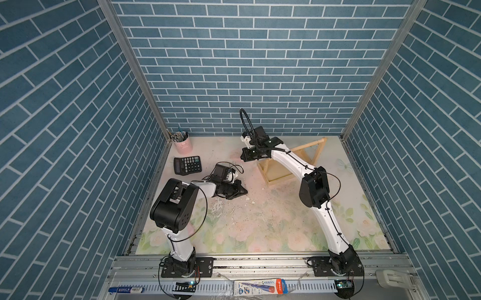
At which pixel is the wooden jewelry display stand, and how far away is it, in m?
(274, 172), 1.026 m
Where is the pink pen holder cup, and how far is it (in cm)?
(185, 147), 107.1 cm
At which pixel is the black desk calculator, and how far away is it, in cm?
(183, 165), 105.1 cm
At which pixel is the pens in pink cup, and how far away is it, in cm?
(181, 135), 108.8 cm
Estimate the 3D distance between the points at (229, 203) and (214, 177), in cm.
20.8
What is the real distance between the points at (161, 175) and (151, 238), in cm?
34.7
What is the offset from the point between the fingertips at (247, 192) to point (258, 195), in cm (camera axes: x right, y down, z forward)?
5.9, 2.0, 2.1
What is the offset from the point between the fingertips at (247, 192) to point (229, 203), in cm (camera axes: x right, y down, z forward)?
-9.1, 5.6, -0.9
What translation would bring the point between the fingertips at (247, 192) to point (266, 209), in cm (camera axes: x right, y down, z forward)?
9.7, 7.9, -2.3
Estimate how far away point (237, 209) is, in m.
0.917
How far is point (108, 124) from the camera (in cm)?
73.4
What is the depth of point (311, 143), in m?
0.872
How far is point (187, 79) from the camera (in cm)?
95.9
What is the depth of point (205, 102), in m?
1.064
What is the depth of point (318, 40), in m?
0.818
